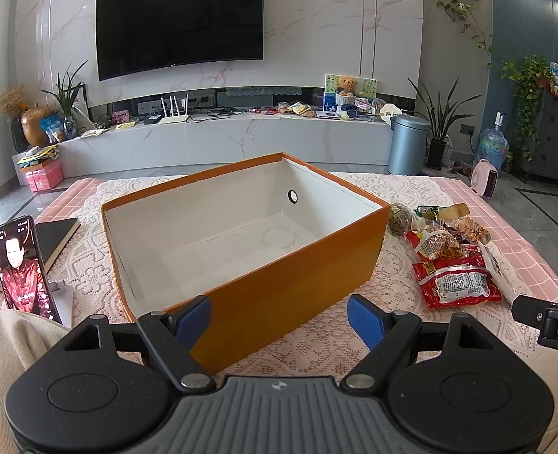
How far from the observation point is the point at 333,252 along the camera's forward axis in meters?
0.27

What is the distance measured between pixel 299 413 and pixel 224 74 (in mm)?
2063

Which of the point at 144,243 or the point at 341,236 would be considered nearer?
the point at 341,236

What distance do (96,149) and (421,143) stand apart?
7.447 feet

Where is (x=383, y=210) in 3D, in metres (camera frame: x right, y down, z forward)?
(0.118, -0.019, 0.303)

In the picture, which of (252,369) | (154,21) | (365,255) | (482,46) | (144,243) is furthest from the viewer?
(482,46)

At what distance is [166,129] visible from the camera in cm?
169.1

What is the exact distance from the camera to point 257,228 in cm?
46.3

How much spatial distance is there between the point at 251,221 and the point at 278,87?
169.6 cm

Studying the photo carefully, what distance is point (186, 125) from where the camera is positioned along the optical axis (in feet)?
5.55

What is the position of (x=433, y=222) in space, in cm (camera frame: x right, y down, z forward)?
(25.4, -0.8, 41.2)

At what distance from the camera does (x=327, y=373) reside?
0.25 m

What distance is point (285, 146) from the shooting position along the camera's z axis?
5.959ft

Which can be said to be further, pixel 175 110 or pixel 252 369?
pixel 175 110

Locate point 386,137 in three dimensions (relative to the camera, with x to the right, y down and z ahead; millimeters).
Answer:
(743, -620, 1780)

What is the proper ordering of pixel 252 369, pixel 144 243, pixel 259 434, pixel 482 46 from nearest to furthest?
1. pixel 259 434
2. pixel 252 369
3. pixel 144 243
4. pixel 482 46

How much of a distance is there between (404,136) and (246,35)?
1.22 meters

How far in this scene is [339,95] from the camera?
5.767 feet

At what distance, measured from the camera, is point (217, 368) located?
0.25 metres

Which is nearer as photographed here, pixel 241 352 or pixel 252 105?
pixel 241 352

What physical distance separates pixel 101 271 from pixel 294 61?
1.87 meters

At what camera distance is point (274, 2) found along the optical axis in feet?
4.76

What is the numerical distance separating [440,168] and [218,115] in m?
1.74
